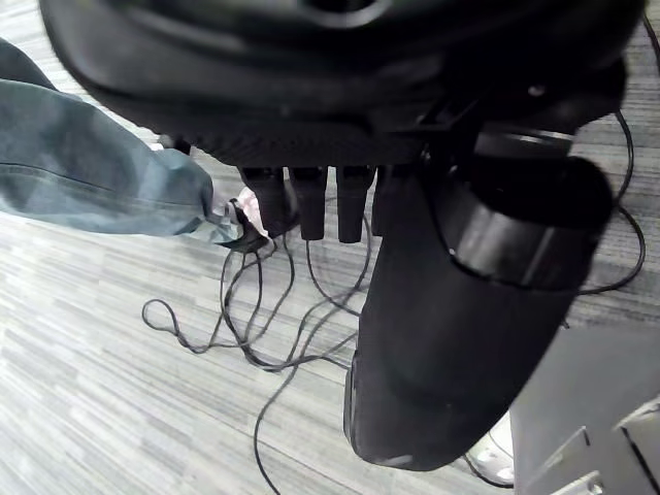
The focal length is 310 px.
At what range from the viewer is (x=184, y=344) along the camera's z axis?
833 mm

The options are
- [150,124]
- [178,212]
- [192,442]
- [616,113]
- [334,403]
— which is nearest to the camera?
[150,124]

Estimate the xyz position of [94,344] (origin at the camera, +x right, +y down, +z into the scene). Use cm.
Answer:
(-78.2, 26.1, 96.2)

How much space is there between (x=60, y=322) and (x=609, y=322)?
1.478 m

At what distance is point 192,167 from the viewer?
46.8 centimetres

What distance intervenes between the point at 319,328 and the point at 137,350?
583mm

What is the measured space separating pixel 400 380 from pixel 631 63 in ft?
2.435

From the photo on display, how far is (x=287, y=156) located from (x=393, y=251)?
0.033 meters

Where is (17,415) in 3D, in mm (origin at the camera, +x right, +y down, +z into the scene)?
(-1182, 552, 1086)

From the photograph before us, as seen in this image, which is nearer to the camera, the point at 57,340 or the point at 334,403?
the point at 334,403

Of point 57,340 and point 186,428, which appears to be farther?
point 57,340

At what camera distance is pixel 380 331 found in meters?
0.077

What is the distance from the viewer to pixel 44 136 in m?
0.313

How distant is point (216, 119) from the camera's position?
53 mm

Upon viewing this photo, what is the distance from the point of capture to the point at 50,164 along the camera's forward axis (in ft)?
1.047

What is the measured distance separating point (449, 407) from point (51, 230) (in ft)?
4.897

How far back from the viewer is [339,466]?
65.1 centimetres

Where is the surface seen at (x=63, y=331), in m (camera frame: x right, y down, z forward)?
(-0.936, 0.234, 1.023)

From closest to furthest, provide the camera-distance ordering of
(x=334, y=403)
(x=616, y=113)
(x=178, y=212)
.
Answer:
(x=178, y=212), (x=616, y=113), (x=334, y=403)

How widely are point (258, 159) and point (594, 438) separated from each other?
0.240 meters

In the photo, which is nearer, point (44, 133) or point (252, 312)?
point (44, 133)

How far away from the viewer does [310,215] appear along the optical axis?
0.474 ft

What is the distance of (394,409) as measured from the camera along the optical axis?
0.084 meters
